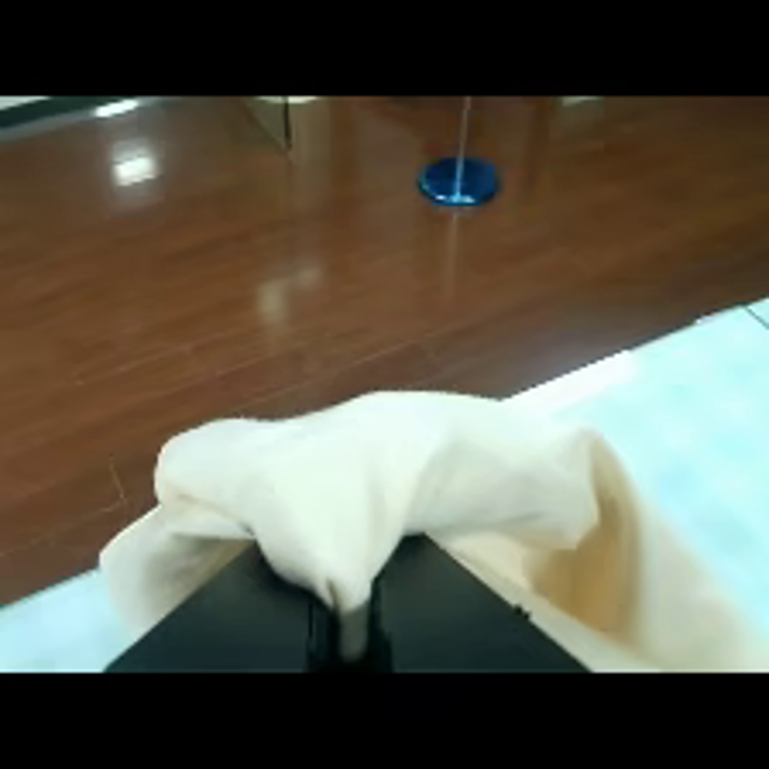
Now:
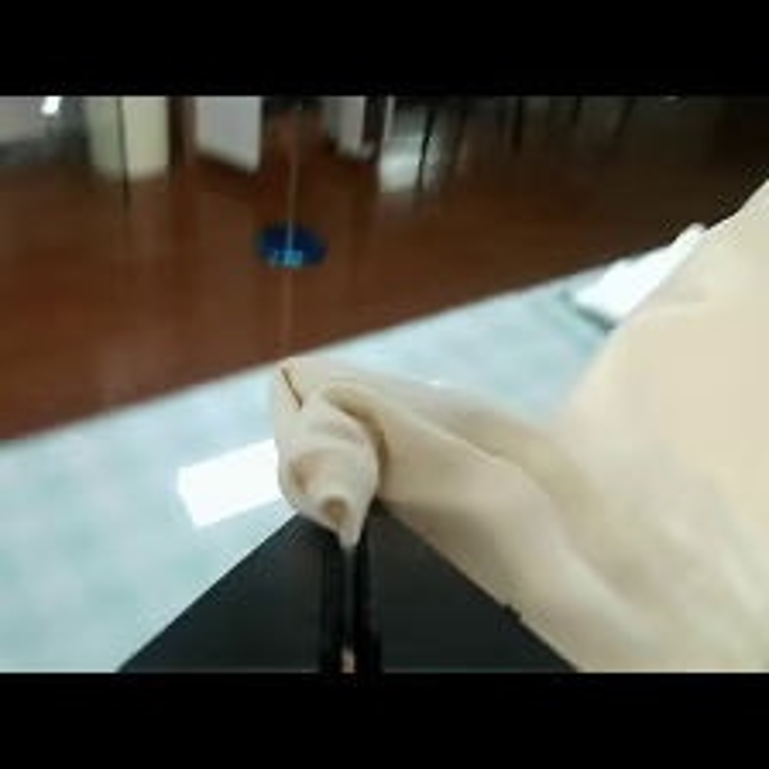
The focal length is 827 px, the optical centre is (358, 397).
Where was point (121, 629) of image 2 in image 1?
out of view
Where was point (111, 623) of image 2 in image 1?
out of view
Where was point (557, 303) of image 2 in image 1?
out of view
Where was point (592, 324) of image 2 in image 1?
out of view
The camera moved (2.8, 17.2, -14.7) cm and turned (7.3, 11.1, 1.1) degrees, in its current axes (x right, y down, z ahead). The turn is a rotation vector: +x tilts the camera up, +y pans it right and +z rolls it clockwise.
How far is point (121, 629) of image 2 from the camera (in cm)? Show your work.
In image 1: out of view, so can't triangulate
Estimated depth ≈ 70.6 cm
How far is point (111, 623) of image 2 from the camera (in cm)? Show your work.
In image 1: out of view, so can't triangulate
Estimated depth ≈ 71.0 cm
